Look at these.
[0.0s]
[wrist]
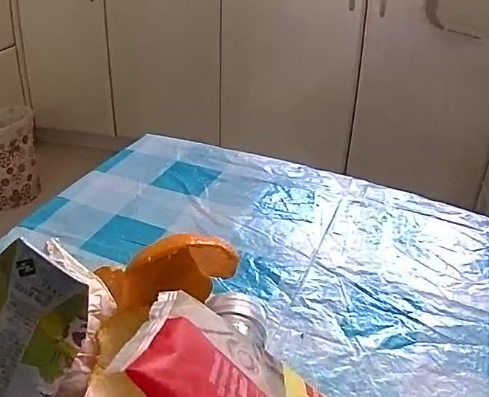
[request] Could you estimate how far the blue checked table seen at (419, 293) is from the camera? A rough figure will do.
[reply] 33 centimetres
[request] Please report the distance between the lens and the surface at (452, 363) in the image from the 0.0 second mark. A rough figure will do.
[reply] 27 centimetres
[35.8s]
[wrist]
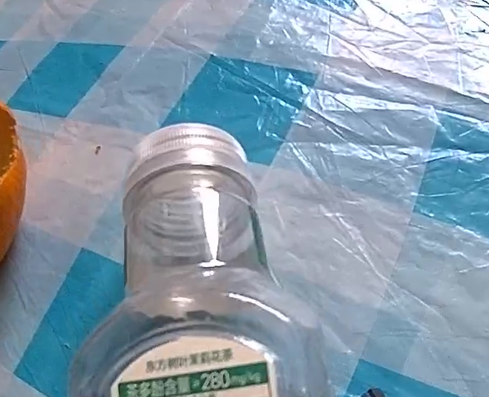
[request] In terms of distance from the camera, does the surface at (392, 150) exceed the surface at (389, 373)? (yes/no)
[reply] yes
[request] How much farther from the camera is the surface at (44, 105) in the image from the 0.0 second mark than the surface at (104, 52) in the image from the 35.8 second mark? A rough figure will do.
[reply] 121 centimetres
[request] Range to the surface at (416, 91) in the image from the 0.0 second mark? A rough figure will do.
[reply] 102 centimetres
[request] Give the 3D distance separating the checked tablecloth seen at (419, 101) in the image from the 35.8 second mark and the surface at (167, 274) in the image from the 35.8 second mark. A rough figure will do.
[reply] 14 centimetres
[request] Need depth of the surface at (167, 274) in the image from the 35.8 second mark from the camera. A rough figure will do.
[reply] 9 centimetres
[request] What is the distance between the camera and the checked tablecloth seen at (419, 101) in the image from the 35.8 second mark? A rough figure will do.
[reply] 18 centimetres
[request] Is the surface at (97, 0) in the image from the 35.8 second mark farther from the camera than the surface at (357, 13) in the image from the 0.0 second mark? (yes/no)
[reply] no
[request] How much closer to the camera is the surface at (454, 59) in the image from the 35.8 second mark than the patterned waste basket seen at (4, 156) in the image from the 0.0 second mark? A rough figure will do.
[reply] 92 centimetres
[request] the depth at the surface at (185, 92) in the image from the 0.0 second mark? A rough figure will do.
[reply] 126 centimetres
